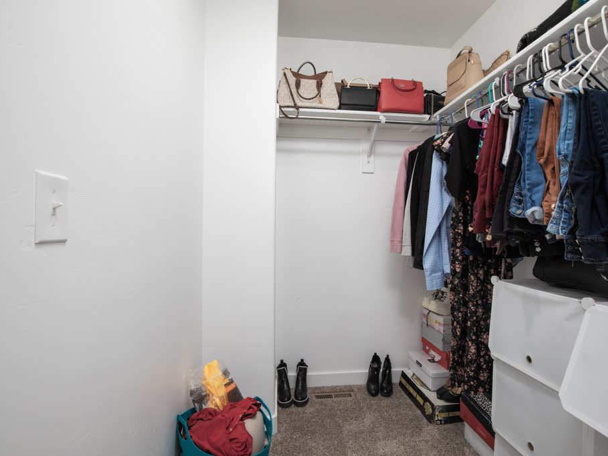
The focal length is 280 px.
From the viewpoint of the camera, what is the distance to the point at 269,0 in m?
1.48

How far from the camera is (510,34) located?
1605 mm

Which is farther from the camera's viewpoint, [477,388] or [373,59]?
[373,59]

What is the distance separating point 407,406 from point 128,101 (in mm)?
2126

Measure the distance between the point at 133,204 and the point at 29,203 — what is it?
334 mm

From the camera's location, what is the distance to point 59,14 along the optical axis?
1.76 ft

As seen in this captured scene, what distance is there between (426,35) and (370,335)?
2197 mm

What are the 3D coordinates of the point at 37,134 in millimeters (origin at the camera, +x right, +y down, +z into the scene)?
(-457, -160, 499)

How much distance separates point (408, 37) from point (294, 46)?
32.3 inches

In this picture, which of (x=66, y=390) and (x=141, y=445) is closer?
(x=66, y=390)

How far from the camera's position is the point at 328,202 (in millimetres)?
2072

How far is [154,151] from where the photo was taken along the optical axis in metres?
0.94

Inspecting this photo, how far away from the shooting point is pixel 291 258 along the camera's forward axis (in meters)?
2.06

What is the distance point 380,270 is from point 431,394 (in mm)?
831

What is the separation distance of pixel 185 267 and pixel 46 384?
694 mm

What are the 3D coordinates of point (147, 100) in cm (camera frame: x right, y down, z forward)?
(-48, -39, 89)

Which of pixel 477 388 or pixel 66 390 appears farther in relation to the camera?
pixel 477 388

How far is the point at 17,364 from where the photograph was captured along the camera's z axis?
18.4 inches

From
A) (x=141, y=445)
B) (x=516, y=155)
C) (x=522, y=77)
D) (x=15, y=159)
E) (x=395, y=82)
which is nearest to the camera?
(x=15, y=159)

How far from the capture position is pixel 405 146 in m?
2.10

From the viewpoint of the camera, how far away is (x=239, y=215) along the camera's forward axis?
57.7 inches

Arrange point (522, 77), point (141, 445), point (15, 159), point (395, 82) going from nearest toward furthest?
point (15, 159) → point (141, 445) → point (522, 77) → point (395, 82)

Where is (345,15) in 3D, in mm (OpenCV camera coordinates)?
(269, -1374, 1830)
